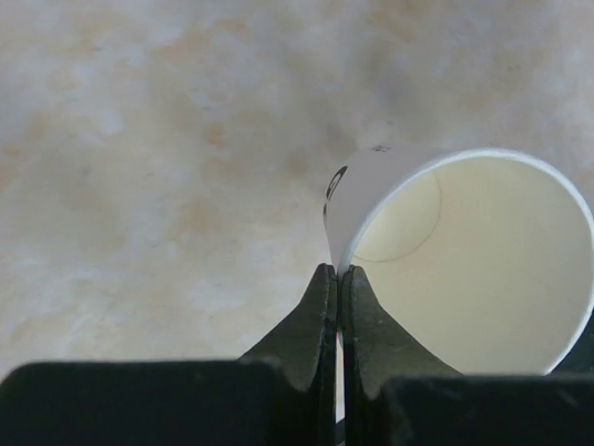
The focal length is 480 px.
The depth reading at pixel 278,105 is 276 millimetres.
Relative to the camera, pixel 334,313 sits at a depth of 108 millimetres.
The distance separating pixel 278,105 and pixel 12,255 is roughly 167 millimetres.
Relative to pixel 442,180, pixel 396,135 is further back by 72 millimetres.
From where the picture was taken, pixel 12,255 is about 275 millimetres away.
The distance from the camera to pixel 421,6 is 273 millimetres.
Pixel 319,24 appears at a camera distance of 268 millimetres.
